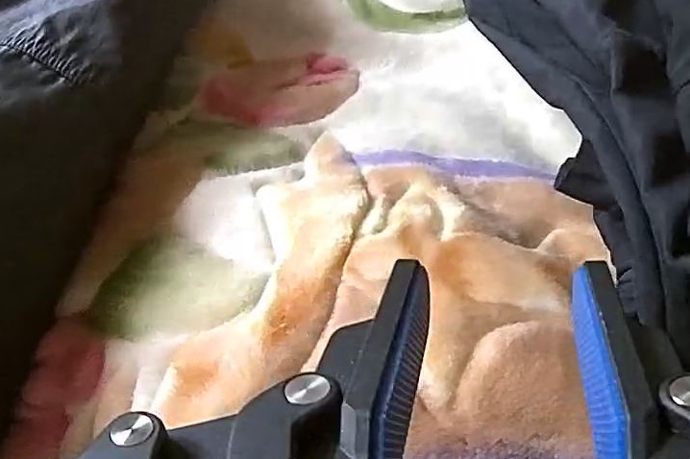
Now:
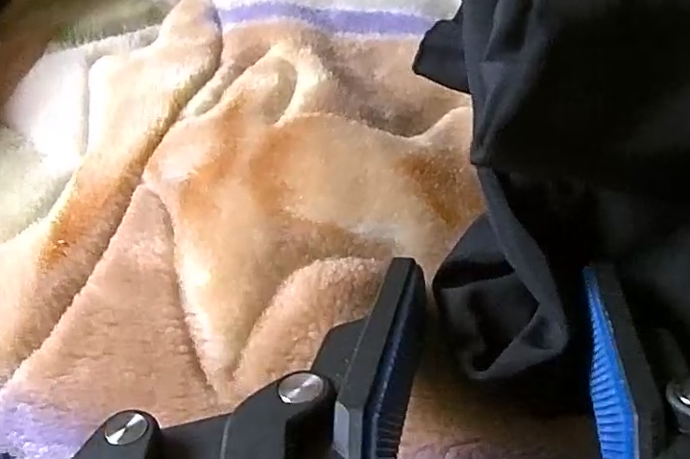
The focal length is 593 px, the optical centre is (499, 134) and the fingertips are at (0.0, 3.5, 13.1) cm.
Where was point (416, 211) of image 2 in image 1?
[557, 292]
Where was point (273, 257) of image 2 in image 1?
[468, 328]
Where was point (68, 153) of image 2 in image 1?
[258, 259]
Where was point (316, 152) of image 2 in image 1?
[480, 258]
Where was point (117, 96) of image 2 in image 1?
[295, 216]
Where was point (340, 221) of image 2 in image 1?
[509, 299]
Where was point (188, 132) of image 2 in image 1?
[374, 246]
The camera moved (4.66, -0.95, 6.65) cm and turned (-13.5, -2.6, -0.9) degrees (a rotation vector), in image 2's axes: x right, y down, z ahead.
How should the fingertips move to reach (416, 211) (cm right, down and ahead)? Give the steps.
Same point in image 1: (557, 292)
Lens distortion: small
With the camera's turn undone = (557, 292) rotated by (13.5, 2.6, 0.9) degrees = (581, 150)
Parallax in x = 581 − 416 = 165 px
Pixels from centre = 581 − 499 = 82 px
Depth = (focal length × move right − pixels from centre × move ahead) ÷ parallax = (593 × 4.66 − 82 × 6.65) ÷ 165 = (2763.38 − 545.3) ÷ 165 = 2218.08 ÷ 165 = 13.4 cm
Right of the camera = (x − centre x) × depth ÷ focal length = (416 − 499) × 13.4 ÷ 593 = -1.9 cm
Down from the camera = (y − centre y) × depth ÷ focal length = (211 − 134) × 13.4 ÷ 593 = 1.7 cm
From the fingertips = (right, down, depth) − fingertips = (-1.9, 1.7, 13.4) − (0.0, 3.5, 13.1) = (-1.9, -1.8, 0.3) cm
Between the fingers? maybe
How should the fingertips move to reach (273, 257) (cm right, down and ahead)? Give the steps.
Same point in image 1: (468, 328)
Lens distortion: significant, but it mostly cancels in the depth
With the camera's turn undone = (468, 328) rotated by (13.5, 2.6, 0.9) degrees = (494, 181)
Parallax in x = 494 − 273 = 221 px
Pixels from centre = 494 − 499 = -5 px
Depth = (focal length × move right − pixels from centre × move ahead) ÷ parallax = (593 × 4.66 − (-5) × 6.65) ÷ 221 = (2763.38 − (-33.25)) ÷ 221 = 2796.63 ÷ 221 = 12.7 cm
Right of the camera ≈ -5.1 cm
Down from the camera ≈ 2.8 cm
From the fingertips = (right, down, depth) − fingertips = (-5.1, 2.8, 12.7) − (0.0, 3.5, 13.1) = (-5.1, -0.7, -0.4) cm
Between the fingers? no
